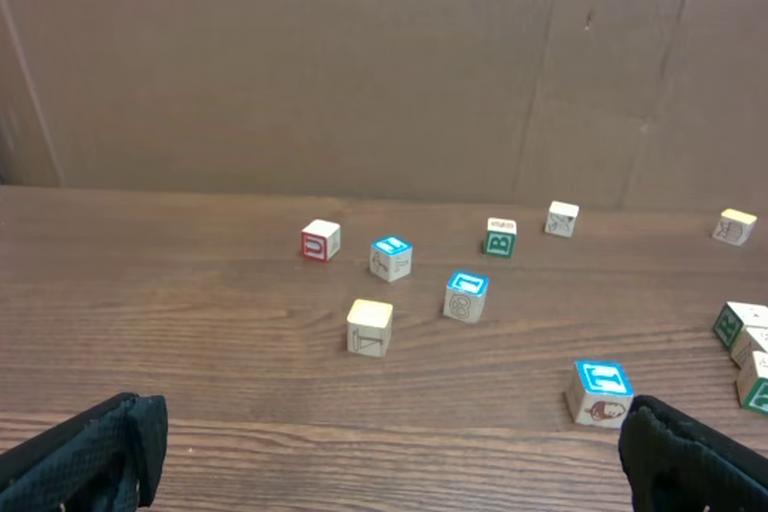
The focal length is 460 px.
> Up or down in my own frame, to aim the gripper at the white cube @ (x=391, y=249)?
Down.
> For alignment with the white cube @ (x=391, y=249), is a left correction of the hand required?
No.
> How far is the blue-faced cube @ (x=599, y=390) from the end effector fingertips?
249 mm.
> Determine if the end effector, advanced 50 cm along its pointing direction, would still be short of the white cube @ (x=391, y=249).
No.
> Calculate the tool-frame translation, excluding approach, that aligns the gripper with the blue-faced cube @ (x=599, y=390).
143 mm right and 132 mm down.
